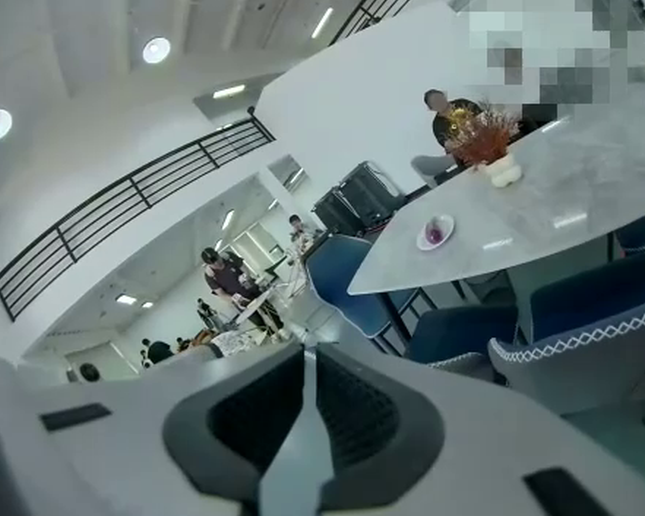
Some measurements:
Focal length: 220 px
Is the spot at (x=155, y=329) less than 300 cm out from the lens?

No

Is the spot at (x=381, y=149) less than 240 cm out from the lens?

No

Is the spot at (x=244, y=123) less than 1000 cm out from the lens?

Yes

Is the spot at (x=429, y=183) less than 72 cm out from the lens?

No

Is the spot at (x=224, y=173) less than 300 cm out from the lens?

No

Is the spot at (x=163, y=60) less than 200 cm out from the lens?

No

